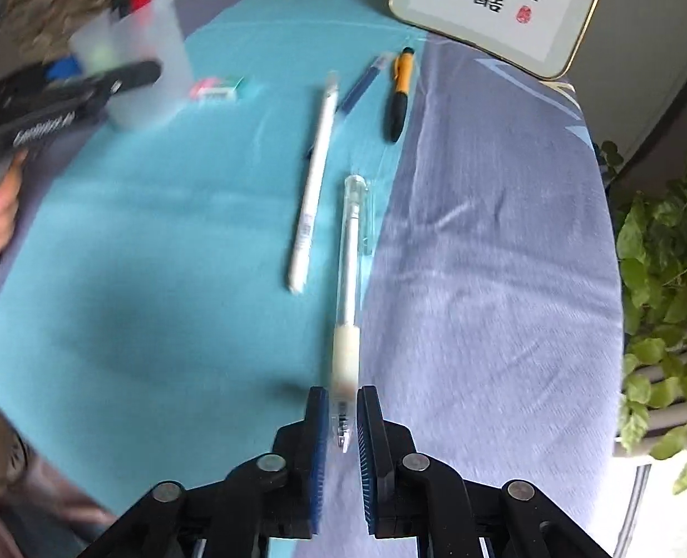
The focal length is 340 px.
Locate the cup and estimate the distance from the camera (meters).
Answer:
(154,102), 0.198 meters

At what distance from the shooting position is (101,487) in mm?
110

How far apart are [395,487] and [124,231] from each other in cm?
18.9

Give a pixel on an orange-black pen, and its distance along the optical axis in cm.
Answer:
(398, 95), 20.9 cm

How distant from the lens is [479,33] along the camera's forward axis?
254 mm

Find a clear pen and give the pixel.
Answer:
(351, 284)

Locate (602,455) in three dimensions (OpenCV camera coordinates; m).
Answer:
(0.130, 0.084, 0.117)

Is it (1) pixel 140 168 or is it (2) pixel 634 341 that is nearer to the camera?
(1) pixel 140 168

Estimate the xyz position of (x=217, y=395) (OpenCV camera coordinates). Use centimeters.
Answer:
(-5.4, 4.9, 13.3)

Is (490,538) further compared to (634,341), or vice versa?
(634,341)

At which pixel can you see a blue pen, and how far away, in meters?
(362,87), 0.222 meters

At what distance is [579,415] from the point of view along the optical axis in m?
0.127

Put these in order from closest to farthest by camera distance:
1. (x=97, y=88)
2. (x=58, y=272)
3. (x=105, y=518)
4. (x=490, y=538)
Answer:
1. (x=490, y=538)
2. (x=105, y=518)
3. (x=97, y=88)
4. (x=58, y=272)

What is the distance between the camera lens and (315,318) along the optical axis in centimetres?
14.8

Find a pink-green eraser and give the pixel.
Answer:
[217,89]

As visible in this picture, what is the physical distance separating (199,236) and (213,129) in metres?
0.089

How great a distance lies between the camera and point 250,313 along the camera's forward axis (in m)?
0.149

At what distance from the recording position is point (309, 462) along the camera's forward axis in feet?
0.253

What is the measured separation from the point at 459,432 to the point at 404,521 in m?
0.072

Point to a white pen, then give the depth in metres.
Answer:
(315, 173), 0.179 metres

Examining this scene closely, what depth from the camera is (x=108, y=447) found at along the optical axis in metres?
0.119

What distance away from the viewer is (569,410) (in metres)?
0.128

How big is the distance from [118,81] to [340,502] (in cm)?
24.9
